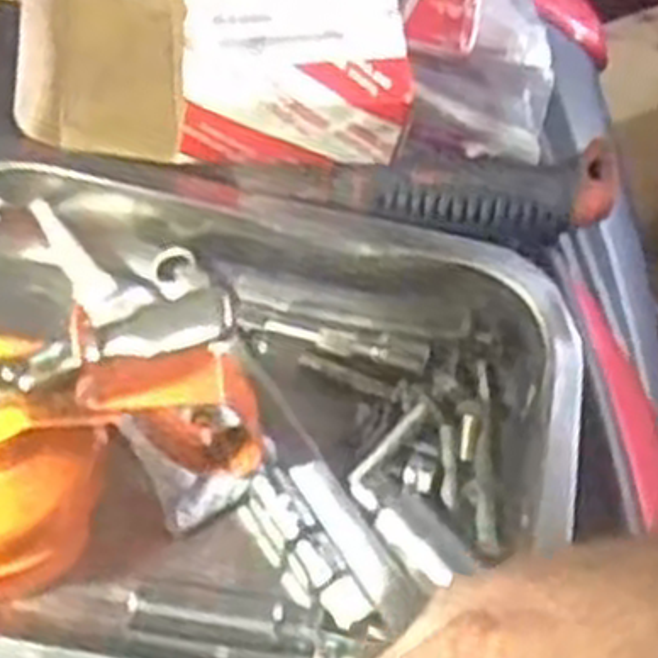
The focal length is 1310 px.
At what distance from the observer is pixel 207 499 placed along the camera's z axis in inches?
18.68

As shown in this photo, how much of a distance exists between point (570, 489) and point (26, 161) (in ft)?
0.768

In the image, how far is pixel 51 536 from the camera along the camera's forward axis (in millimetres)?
426

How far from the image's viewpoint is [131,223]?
20.08 inches

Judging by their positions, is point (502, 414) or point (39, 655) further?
point (502, 414)

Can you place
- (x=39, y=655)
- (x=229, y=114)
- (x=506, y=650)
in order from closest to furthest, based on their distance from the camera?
(x=506, y=650), (x=39, y=655), (x=229, y=114)

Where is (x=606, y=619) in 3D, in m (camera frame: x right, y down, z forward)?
(0.053, 0.056, 0.257)

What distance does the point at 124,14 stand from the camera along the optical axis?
55.1 centimetres

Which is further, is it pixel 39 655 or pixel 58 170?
pixel 58 170

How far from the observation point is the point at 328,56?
492 millimetres

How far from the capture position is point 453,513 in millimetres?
482

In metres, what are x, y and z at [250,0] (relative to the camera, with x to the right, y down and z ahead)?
(-0.030, -0.125, 0.494)

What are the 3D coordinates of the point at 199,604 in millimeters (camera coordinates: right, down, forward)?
(-43, 92, 459)

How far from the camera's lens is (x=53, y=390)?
0.396m

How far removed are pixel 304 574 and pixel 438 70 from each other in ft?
0.751

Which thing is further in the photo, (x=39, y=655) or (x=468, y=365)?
(x=468, y=365)

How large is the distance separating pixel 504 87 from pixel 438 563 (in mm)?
221

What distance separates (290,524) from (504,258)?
129 millimetres

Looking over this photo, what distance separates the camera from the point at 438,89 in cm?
56.9

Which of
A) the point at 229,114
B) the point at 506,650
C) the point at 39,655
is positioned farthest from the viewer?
the point at 229,114

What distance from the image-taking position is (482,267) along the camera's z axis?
0.503 m

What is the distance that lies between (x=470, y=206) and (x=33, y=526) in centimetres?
21.3

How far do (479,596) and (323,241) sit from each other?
0.255 meters
